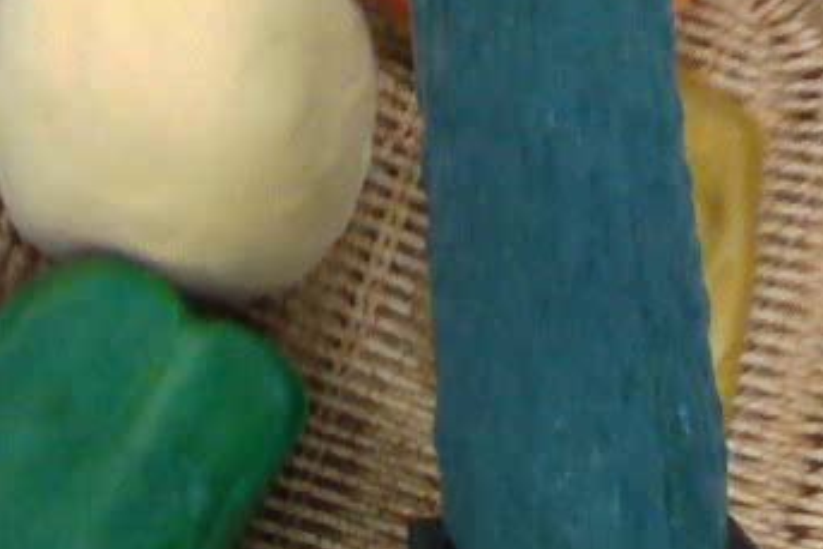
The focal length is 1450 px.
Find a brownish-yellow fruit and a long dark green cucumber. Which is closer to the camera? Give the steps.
Brownish-yellow fruit: pixel (723, 219), depth ≈ 27.5 cm
Long dark green cucumber: pixel (569, 293), depth ≈ 16.5 cm
Depths: 16.5 < 27.5
Closer to the camera: long dark green cucumber
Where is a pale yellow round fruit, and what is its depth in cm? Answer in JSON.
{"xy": [171, 89], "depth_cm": 26.5}
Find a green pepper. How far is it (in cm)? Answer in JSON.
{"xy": [92, 480], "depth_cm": 26.1}
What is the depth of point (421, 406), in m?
0.33
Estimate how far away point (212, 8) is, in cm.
26.6
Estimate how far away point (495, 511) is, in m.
0.17
